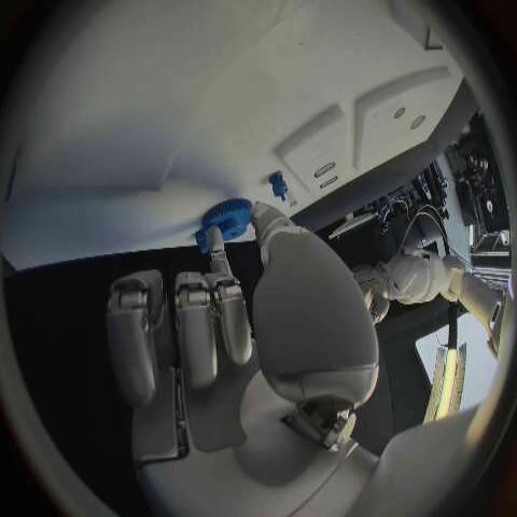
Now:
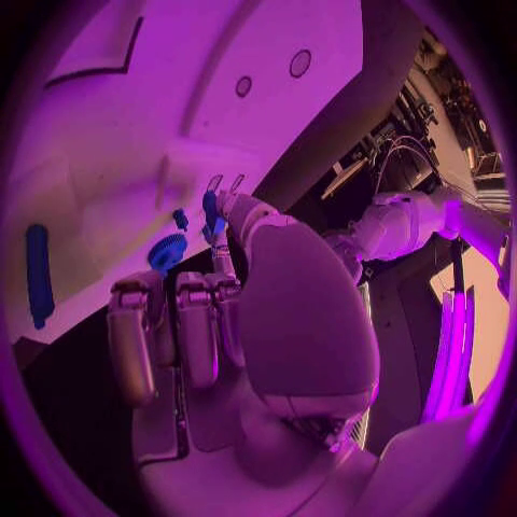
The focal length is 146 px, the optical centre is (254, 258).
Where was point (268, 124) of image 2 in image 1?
[374, 147]
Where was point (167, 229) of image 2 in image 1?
[248, 192]
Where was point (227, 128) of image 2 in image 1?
[366, 130]
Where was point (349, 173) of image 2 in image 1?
[358, 222]
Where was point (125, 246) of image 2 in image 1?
[204, 174]
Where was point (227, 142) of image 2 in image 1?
[355, 141]
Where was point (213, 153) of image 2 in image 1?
[346, 141]
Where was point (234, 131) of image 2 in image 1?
[364, 136]
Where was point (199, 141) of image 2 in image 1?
[352, 122]
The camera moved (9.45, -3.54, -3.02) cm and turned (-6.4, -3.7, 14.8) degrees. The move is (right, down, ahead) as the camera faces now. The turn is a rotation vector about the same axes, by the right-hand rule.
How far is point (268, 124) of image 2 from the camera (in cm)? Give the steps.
Match in image 1: (374, 147)
Lens distortion: too large to triangulate
Depth: about 12.1 cm
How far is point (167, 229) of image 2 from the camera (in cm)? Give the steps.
Match in image 1: (248, 192)
Lens distortion: too large to triangulate
Depth: about 16.0 cm
